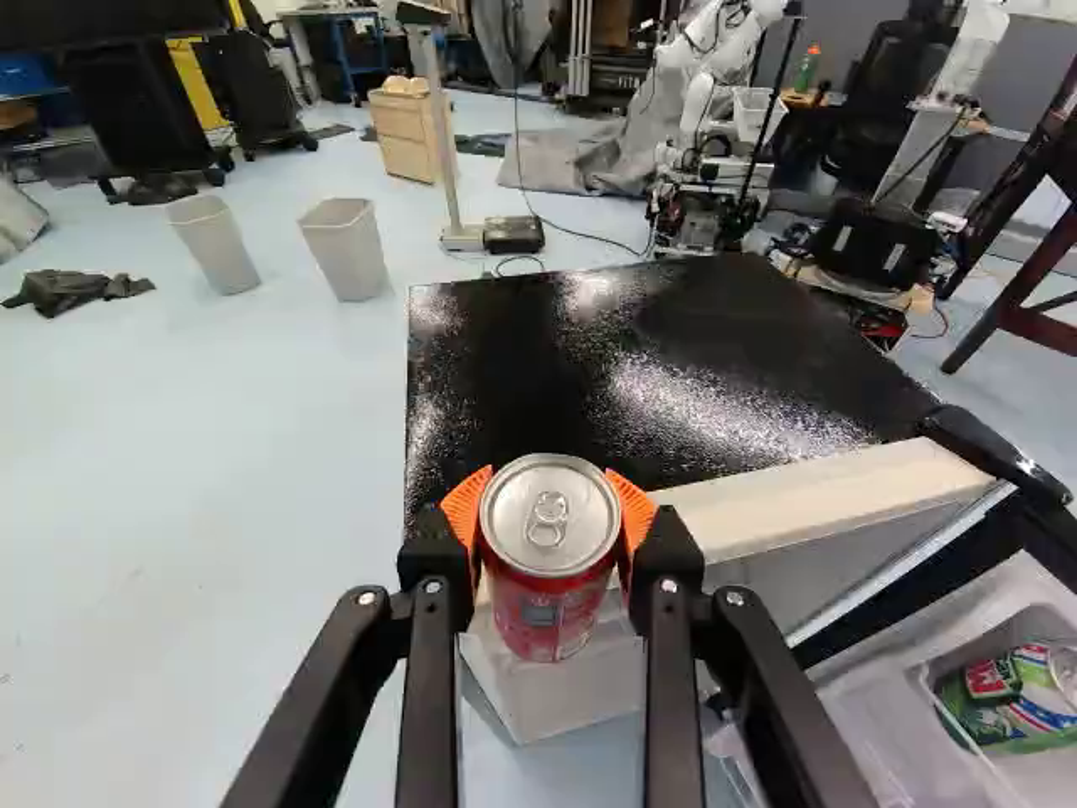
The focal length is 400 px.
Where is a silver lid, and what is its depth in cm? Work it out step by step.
Position in the image: (547, 509)
Opposite edges: (480, 515), (620, 515)
Size in the image = 620 - 480 = 140 px
Physical size ≈ 5.6 cm
Depth = focal length * physical size / size in the image = 400 * 5.6 / 140 = 16.0 cm
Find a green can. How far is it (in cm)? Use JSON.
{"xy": [993, 699], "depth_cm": 28.3}
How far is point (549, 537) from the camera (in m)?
0.155
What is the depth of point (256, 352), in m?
1.701
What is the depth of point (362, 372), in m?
1.618
